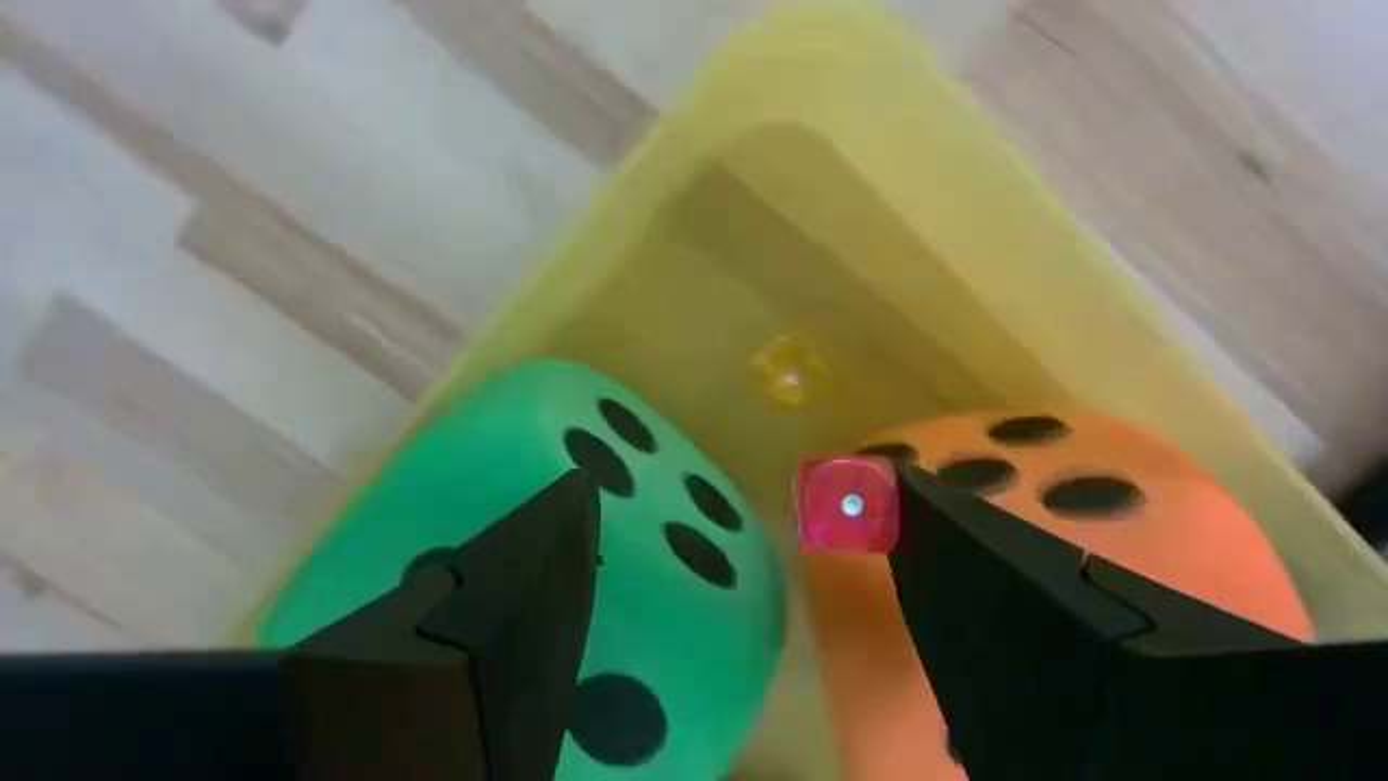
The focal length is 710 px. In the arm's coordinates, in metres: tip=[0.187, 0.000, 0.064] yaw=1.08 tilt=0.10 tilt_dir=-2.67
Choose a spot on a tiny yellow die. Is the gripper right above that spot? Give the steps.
Tiny yellow die: pixel (786, 372)
Where the gripper would land: (756, 369)
Error right in the picture ≈ 0.007 m
Error up in the picture ≈ -0.001 m
Picture right, in the arm's axes = (cos(yaw), sin(yaw)) = (cos(1.08), sin(1.08)) = (0.471, 0.882)
Picture up, in the arm's axes = (-sin(yaw), cos(yaw)) = (-0.882, 0.471)
Move = error right × picture right + error up × picture up = 0.007 × (0.471, 0.882) + (-0.001) × (-0.882, 0.471) = (0.004, 0.006) m
New position = tip + move = (0.187, 0.000) + (0.004, 0.006) = (0.191, 0.006) m
Distance to move = √(0.004² + 0.006²) = 0.007 m
Lined up (within 0.02 m)? 0.007 < 0.02, so yes
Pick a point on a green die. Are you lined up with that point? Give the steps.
Green die: pixel (673, 630)
Where the gripper would land: (756, 369)
Error right in the picture ≈ -0.014 m
Error up in the picture ≈ -0.023 m
Picture right, in the arm's axes = (cos(yaw), sin(yaw)) = (cos(1.08), sin(1.08)) = (0.471, 0.882)
Picture up, in the arm's axes = (-sin(yaw), cos(yaw)) = (-0.882, 0.471)
Move = error right × picture right + error up × picture up = -0.014 × (0.471, 0.882) + (-0.023) × (-0.882, 0.471) = (0.014, -0.023) m
New position = tip + move = (0.187, 0.000) + (0.014, -0.023) = (0.201, -0.023) m
Distance to move = √(0.014² + (-0.023)²) = 0.027 m
Lined up (within 0.02 m)? 0.027 ≥ 0.02, so no
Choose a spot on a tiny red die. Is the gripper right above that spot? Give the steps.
Tiny red die: pixel (842, 521)
Where the gripper would land: (756, 369)
Error right in the picture ≈ 0.012 m
Error up in the picture ≈ 0.001 m
Picture right, in the arm's axes = (cos(yaw), sin(yaw)) = (cos(1.08), sin(1.08)) = (0.471, 0.882)
Picture up, in the arm's axes = (-sin(yaw), cos(yaw)) = (-0.882, 0.471)
Move = error right × picture right + error up × picture up = 0.012 × (0.471, 0.882) + 0.001 × (-0.882, 0.471) = (0.005, 0.011) m
New position = tip + move = (0.187, 0.000) + (0.005, 0.011) = (0.192, 0.011) m
Distance to move = √(0.005² + 0.011²) = 0.012 m
Lined up (within 0.02 m)? 0.012 < 0.02, so yes
